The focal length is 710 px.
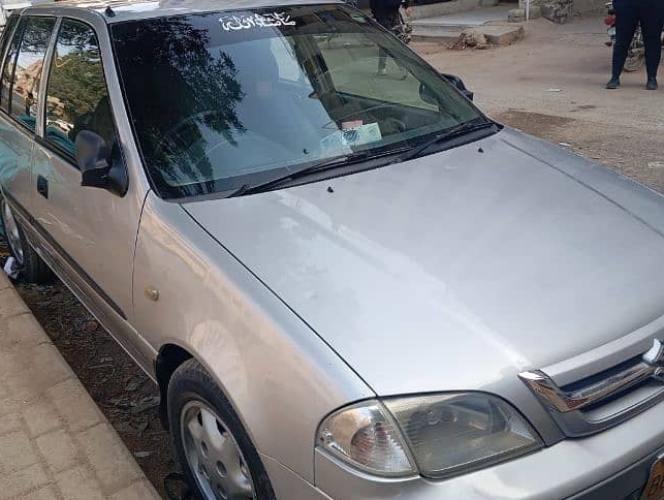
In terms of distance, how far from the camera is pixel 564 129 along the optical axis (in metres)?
7.36

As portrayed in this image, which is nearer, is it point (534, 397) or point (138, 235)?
point (534, 397)

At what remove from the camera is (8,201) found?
446cm

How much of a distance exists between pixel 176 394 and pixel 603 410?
134cm

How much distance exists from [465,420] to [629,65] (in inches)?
381

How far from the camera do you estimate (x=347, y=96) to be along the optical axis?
10.6 ft

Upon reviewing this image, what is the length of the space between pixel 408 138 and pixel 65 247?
1.71 metres

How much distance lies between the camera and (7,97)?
419cm

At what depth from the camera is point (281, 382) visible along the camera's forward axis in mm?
1869

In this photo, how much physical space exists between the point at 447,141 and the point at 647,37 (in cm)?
694

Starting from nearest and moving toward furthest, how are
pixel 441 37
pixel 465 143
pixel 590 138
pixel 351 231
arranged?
pixel 351 231, pixel 465 143, pixel 590 138, pixel 441 37

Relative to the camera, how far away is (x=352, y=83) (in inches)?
132

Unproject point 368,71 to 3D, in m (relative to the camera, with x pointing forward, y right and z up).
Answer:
(3.51, 0.18, 0.87)

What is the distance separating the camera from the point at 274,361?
1.90 m

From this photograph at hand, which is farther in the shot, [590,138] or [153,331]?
[590,138]

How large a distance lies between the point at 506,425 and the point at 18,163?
10.5 feet

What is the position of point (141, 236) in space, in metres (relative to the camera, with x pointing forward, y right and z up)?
(2.52, -0.68, 0.05)

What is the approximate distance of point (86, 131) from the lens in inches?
105

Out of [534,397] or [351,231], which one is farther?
[351,231]

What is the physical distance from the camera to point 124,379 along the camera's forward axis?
12.4 ft

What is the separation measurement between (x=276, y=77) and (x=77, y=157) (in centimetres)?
88

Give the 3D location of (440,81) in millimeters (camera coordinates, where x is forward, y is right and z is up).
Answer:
(3472, 523, 816)

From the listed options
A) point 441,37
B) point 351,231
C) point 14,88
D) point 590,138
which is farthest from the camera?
point 441,37
